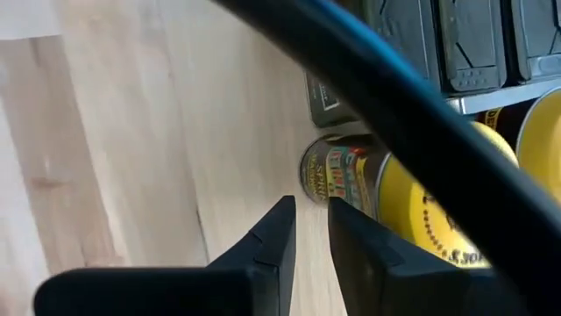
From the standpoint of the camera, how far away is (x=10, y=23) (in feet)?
0.616

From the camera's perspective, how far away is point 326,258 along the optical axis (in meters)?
0.194

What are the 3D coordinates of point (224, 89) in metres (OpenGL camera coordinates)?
(-0.038, 0.044, -0.176)

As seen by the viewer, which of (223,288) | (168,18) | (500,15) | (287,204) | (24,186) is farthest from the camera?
(24,186)

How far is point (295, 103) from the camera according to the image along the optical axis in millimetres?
184

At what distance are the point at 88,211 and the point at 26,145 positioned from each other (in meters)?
0.059

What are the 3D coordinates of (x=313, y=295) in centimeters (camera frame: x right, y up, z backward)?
(1.9, -9.2, -19.3)

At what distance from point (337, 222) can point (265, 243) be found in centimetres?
2.8

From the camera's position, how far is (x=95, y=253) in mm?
204

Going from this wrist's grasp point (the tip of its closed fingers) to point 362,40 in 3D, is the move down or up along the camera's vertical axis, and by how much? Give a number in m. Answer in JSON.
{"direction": "up", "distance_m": 0.037}

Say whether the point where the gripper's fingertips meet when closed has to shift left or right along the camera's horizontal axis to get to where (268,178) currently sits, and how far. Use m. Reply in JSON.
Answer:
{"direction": "left", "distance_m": 0.021}

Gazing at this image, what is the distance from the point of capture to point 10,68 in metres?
0.189

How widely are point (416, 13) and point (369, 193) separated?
7.3 centimetres

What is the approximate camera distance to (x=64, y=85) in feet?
0.642

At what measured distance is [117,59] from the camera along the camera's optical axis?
202 mm

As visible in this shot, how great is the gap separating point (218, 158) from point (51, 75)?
0.441 ft

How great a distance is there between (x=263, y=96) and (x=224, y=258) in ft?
0.438

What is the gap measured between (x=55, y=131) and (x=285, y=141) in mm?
161

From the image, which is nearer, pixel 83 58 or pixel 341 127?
pixel 341 127

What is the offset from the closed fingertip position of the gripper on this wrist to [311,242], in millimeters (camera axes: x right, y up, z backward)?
(7, -37, -82)

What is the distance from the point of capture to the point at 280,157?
184 millimetres

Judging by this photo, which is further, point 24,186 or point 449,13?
point 24,186

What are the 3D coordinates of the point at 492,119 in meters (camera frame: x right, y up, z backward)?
(0.084, 0.016, -0.114)

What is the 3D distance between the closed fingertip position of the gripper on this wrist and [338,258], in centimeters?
2.5

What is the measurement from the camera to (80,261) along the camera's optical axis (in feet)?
0.661

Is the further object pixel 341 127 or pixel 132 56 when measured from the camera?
pixel 132 56

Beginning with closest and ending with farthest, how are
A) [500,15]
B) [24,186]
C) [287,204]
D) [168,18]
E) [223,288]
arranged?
[223,288]
[287,204]
[500,15]
[168,18]
[24,186]
